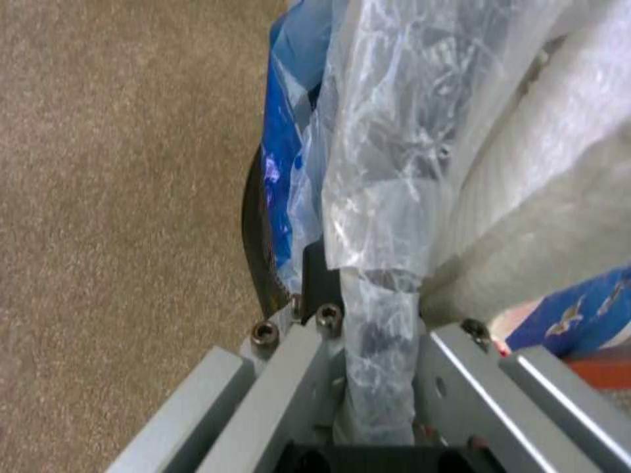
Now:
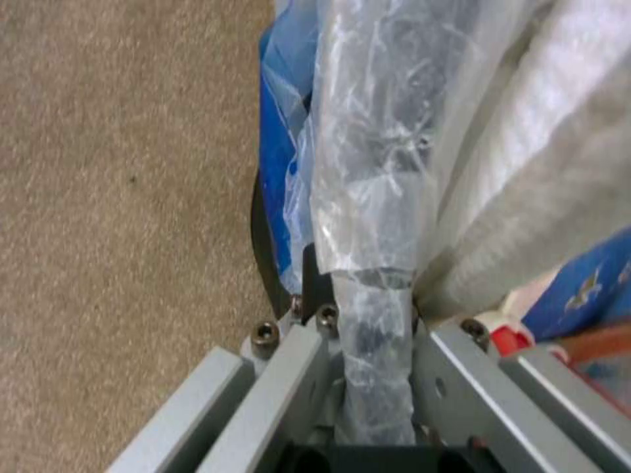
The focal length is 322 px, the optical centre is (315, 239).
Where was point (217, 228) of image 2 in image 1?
[52, 216]
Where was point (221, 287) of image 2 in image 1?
[65, 270]
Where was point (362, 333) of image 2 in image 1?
moved
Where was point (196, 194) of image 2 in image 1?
[21, 190]
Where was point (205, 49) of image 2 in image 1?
[13, 63]
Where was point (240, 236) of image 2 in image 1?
[79, 217]
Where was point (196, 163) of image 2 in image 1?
[18, 163]
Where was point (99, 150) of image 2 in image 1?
out of view
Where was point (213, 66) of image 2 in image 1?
[25, 76]
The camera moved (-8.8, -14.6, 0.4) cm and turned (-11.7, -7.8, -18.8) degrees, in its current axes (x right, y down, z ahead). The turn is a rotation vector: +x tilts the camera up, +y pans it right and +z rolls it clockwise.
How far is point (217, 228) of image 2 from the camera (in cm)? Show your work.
Match in image 1: (52, 216)
Lens distortion: small
Corrected for the turn = (52, 216) rotated by (11.7, 7.8, 18.8) degrees = (135, 79)
Shift in y = 79 - 228 = -149 px
Pixels from centre = 79 - 239 = -160 px
Depth = (focal length × move down - pixels from centre × move ahead) / shift = (322 × (-14.6) - (-160) × 0.4) / (-149) = (-4701.2 - (-64)) / (-149) = -4637.2 / (-149) = 31.1 cm
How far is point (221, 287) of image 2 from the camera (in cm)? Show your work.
Match in image 1: (65, 270)
Lens distortion: small, but non-square pixels can throw off triangulation
Depth ≈ 31.5 cm
